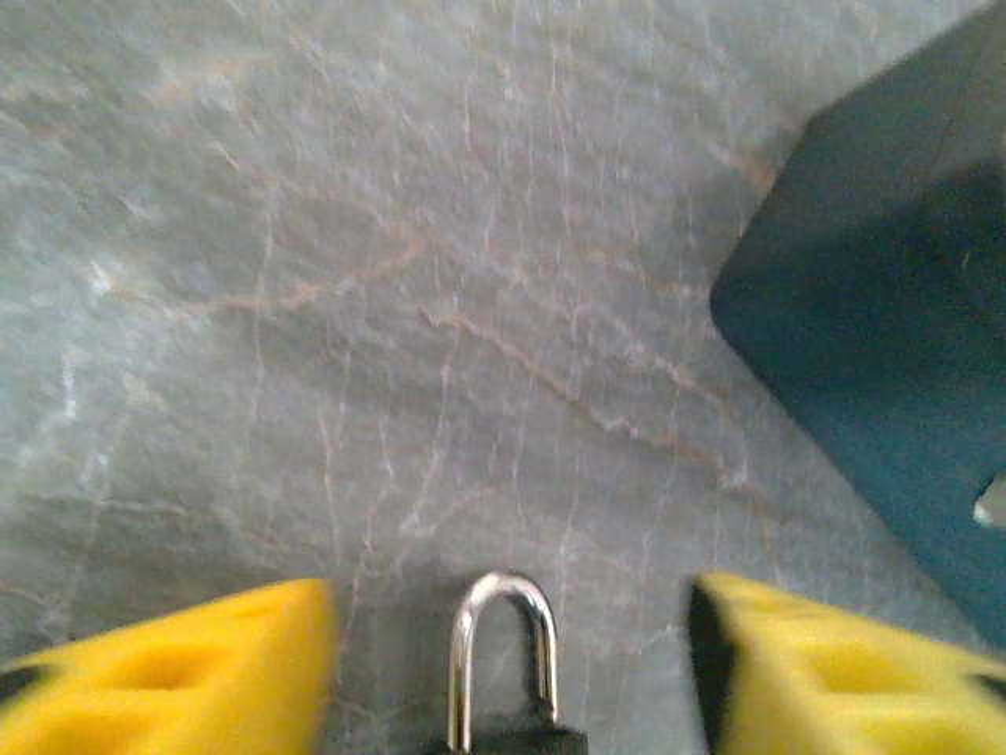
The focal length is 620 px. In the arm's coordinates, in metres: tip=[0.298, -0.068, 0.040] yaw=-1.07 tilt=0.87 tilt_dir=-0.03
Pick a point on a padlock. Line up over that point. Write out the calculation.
Padlock: at (494, 582)
Going straight down, the gripper lands at: (423, 596)
Offset right in the picture: about 0.014 m
Offset up in the picture: about 0.003 m
Picture right, in the arm's axes = (cos(yaw), sin(yaw)) = (cos(-1.07), sin(-1.07)) = (0.480, -0.877)
Picture up, in the arm's axes = (-sin(yaw), cos(yaw)) = (0.877, 0.480)
Move = offset right * picture right + offset up * picture up = 0.014 * (0.480, -0.877) + 0.003 * (0.877, 0.480) = (0.009, -0.011) m
Goal = tip + move = (0.298, -0.068) + (0.009, -0.011) = (0.307, -0.079) m
Distance to move = sqrt(0.009^2 + (-0.011)^2) = 0.014 m
Lined up before the move (within 0.02 m)? 0.014 < 0.02, so yes
